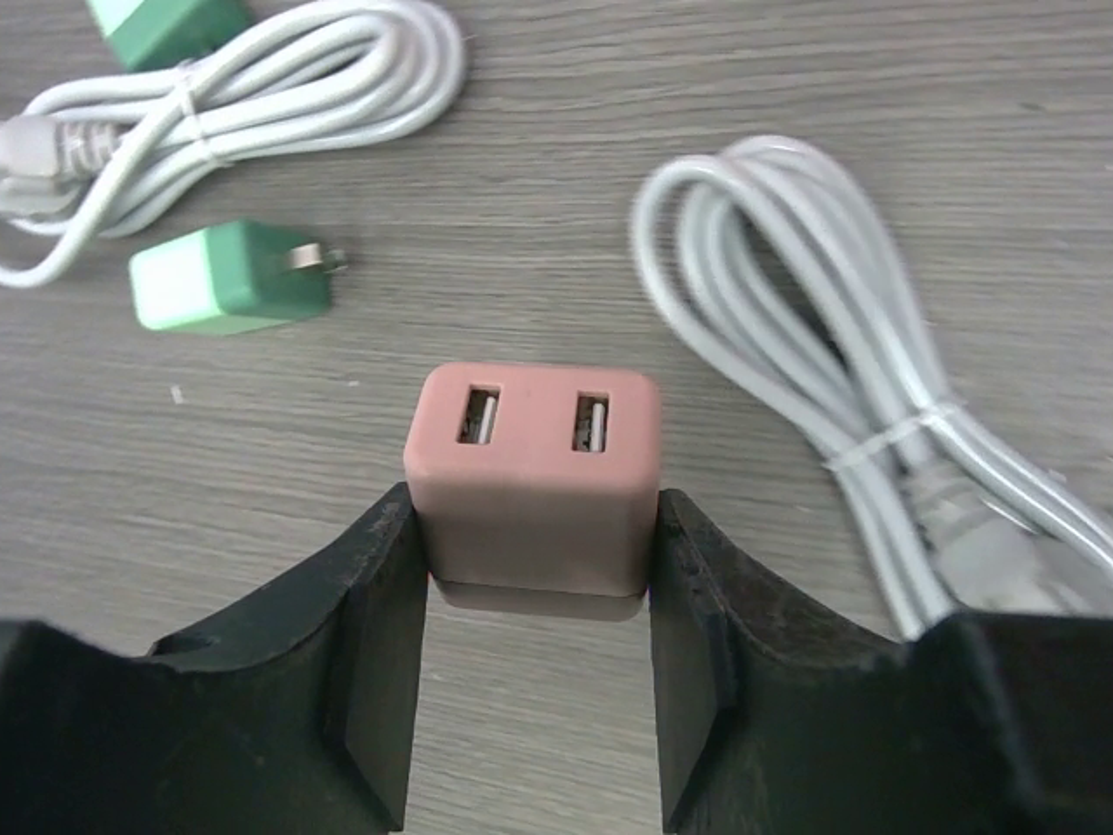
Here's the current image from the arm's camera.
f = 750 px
[request] If the green plug at x=233, y=279 and the pale pink plug at x=536, y=435 are sorted by x with reverse=False, which ends up last, the pale pink plug at x=536, y=435 or the green plug at x=233, y=279? Answer in JSON.
[reply] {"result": "the pale pink plug"}
[request] Does a tool sliding straight from the green plug at x=233, y=279 to the pale pink plug at x=536, y=435 move toward the image's left edge? Answer in JSON.
[reply] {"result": "no"}
